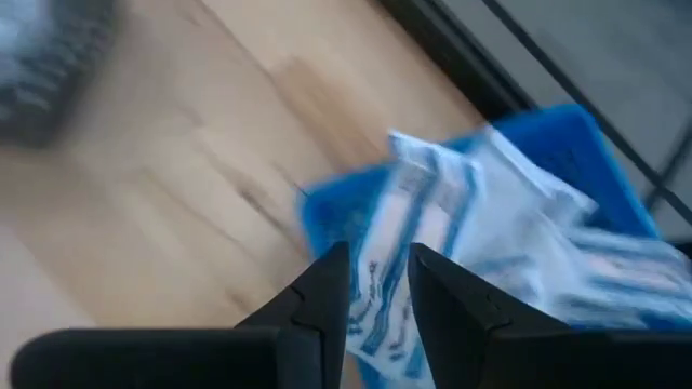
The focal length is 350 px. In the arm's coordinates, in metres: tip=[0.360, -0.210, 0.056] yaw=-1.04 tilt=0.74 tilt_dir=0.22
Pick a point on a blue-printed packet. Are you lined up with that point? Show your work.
Blue-printed packet: at (390, 269)
Going straight down, the gripper lands at: (363, 263)
Error right in the picture ≈ 0.010 m
Error up in the picture ≈ -0.002 m
Picture right, in the arm's axes = (cos(yaw), sin(yaw)) = (cos(-1.04), sin(-1.04)) = (0.506, -0.862)
Picture up, in the arm's axes = (-sin(yaw), cos(yaw)) = (0.862, 0.506)
Move = error right × picture right + error up × picture up = 0.010 × (0.506, -0.862) + (-0.002) × (0.862, 0.506) = (0.003, -0.010) m
Goal = tip + move = (0.360, -0.210) + (0.003, -0.010) = (0.363, -0.220) m
Distance to move = √(0.003² + (-0.010)²) = 0.010 m
Lined up (within 0.02 m)? 0.010 < 0.02, so yes
